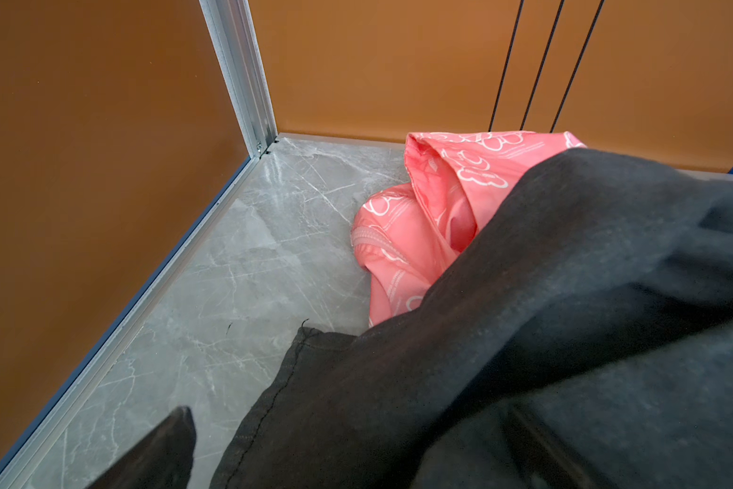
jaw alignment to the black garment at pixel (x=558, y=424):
0.051 meters to the right and 0.017 meters up
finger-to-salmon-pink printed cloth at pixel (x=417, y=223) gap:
0.181 meters
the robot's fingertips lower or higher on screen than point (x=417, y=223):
lower
